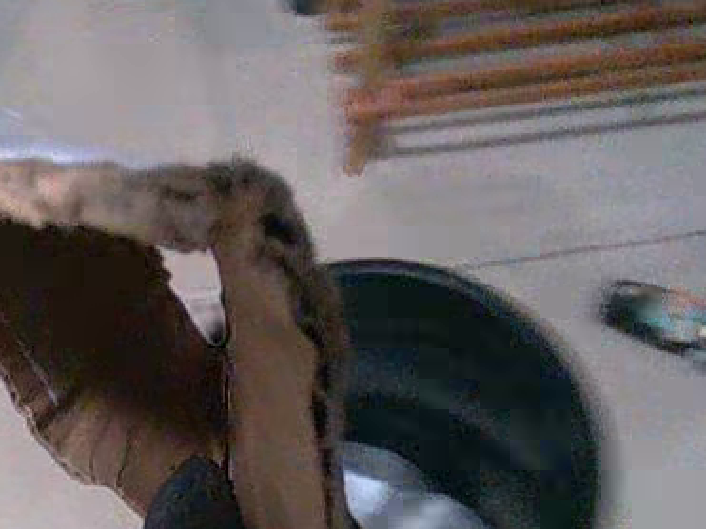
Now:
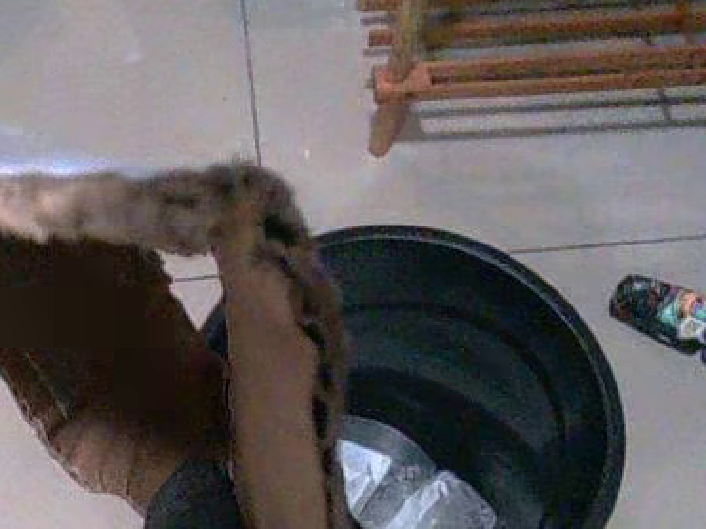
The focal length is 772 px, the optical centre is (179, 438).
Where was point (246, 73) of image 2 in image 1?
[220, 100]
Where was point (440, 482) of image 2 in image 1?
[437, 507]
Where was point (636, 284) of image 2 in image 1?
[625, 289]
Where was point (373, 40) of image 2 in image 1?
[342, 61]
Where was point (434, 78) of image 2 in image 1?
[406, 95]
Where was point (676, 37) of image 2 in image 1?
[647, 37]
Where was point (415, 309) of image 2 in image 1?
[394, 332]
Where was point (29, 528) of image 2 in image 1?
out of view
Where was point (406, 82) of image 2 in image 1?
[378, 100]
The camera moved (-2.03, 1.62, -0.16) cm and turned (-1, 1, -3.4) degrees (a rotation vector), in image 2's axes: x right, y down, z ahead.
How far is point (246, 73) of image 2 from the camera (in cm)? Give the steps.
Match in image 1: (220, 100)
Lens distortion: small
Without the rotation = (220, 100) rotated by (1, -1, 3.4) degrees = (227, 87)
Parallax in x = 227 - 246 = -19 px
Pixels from centre = 227 - 179 = 48 px
Depth = (focal length * move right - pixels from centre * move ahead) / parallax = (772 * (-2.03) - 48 * (-0.16)) / (-19) = (-1567.16 - (-7.68)) / (-19) = -1559.48 / (-19) = 82.1 cm
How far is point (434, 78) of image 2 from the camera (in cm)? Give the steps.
Match in image 1: (406, 95)
Lens distortion: small
Without the rotation = (406, 95) rotated by (1, -1, 3.4) degrees = (413, 94)
Parallax in x = 413 - 434 = -21 px
Pixels from centre = 413 - 179 = 234 px
Depth = (focal length * move right - pixels from centre * move ahead) / parallax = (772 * (-2.03) - 234 * (-0.16)) / (-21) = (-1567.16 - (-37.44)) / (-21) = -1529.72 / (-21) = 72.8 cm
